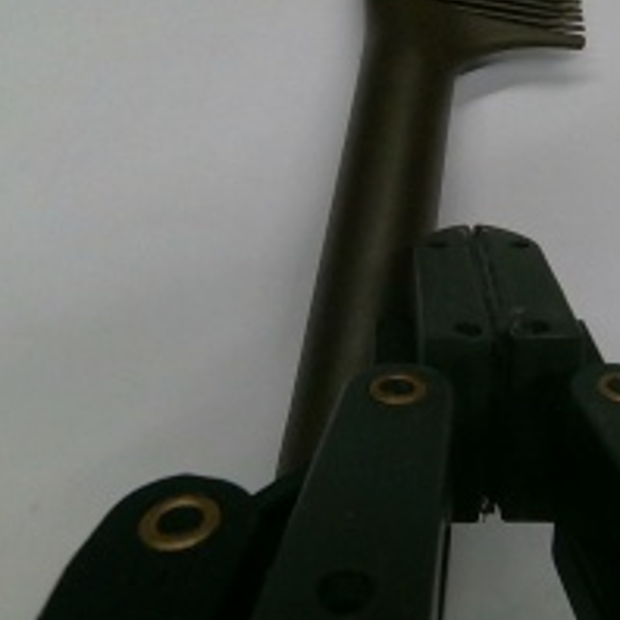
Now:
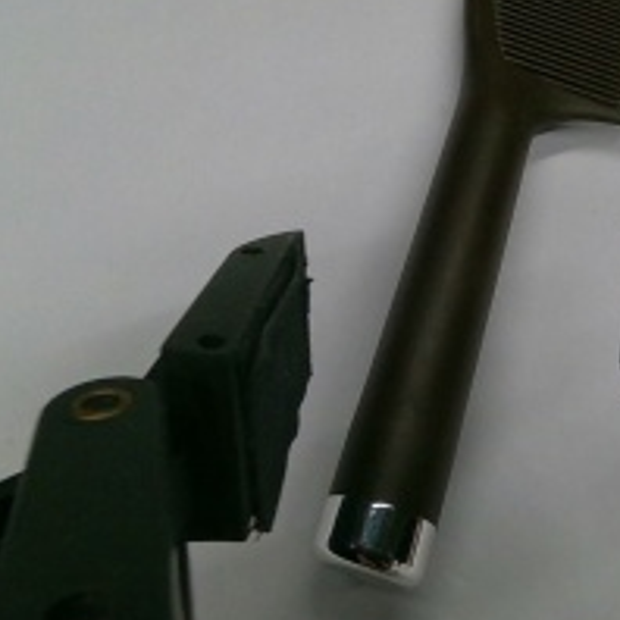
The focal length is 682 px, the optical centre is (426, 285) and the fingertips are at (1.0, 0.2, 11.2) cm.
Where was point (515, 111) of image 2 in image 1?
[429, 51]
